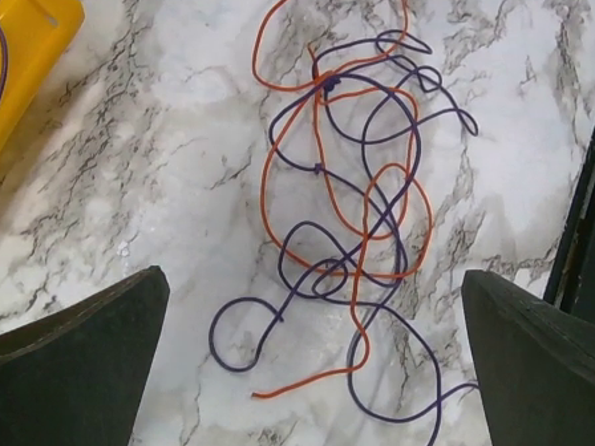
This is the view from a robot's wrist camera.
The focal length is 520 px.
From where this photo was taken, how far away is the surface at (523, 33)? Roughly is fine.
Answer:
35 cm
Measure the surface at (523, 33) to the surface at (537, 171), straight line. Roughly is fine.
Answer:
10 cm
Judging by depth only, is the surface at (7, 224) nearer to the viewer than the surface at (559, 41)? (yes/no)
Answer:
yes
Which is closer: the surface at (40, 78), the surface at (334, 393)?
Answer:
the surface at (40, 78)
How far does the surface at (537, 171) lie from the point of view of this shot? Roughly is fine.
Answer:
32 cm
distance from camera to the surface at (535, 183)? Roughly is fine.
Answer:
32 cm
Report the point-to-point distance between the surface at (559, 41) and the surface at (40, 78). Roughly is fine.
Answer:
34 cm
